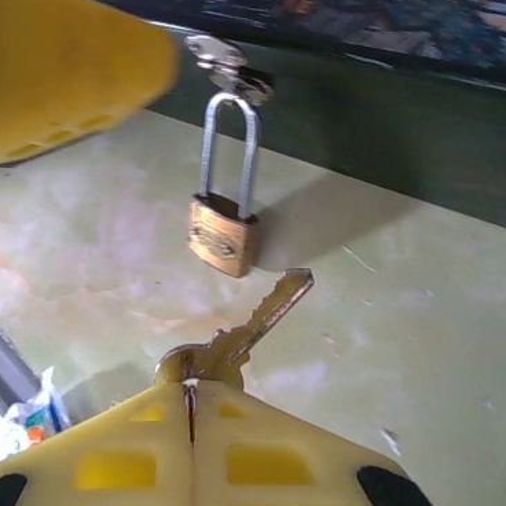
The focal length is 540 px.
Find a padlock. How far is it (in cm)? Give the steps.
Pixel: (224, 227)
Endpoints: (222, 272), (232, 92)
Size in the image = sqrt((232 - 222)^2 + (272 - 92)^2) = 180 px
True size: about 7.3 cm
Depth = focal length * true size / size in the image = 540 * 7.3 / 180 = 21.9 cm
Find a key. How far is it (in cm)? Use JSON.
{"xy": [200, 362], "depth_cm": 9.4}
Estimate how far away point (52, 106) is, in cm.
14.9
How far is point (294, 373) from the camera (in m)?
0.20
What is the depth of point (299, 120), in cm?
19.4
